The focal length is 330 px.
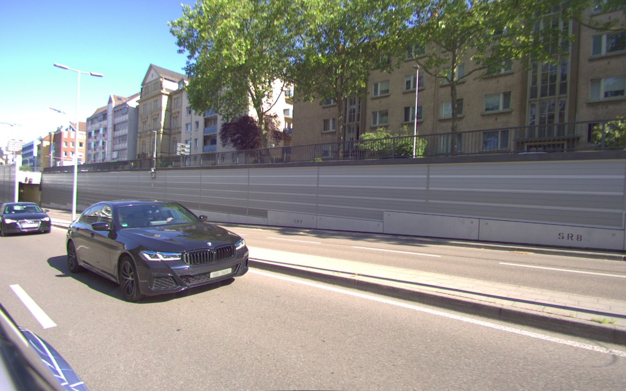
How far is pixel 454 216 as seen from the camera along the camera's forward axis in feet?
42.1

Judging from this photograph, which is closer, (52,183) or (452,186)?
(452,186)

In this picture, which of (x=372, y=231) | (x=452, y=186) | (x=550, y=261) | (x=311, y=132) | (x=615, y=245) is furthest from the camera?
(x=311, y=132)

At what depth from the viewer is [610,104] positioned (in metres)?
20.2

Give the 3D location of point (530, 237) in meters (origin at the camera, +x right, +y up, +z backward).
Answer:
(7.61, -1.43, -11.15)

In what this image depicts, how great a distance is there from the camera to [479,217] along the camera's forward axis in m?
12.3

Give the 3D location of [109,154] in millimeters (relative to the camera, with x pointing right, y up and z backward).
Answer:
(-46586, 9129, -76136)

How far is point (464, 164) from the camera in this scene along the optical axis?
12.7 m

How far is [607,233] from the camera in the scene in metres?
9.86

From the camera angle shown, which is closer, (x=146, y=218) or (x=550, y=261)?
(x=146, y=218)

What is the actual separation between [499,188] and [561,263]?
401 cm

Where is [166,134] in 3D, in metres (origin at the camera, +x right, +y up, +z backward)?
(-26.29, 10.80, -60.29)

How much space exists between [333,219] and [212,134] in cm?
3952

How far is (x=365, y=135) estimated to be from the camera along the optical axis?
31849 millimetres

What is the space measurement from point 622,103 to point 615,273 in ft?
63.4

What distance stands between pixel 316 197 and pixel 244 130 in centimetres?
2146

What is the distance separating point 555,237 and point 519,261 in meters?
3.15

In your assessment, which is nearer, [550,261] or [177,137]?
[550,261]

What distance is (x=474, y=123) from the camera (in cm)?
2536

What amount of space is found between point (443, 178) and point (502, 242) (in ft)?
10.3

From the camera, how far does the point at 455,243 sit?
12.1 metres

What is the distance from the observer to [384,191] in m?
14.9

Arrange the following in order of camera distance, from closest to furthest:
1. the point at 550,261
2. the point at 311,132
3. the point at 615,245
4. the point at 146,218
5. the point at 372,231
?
the point at 146,218
the point at 550,261
the point at 615,245
the point at 372,231
the point at 311,132
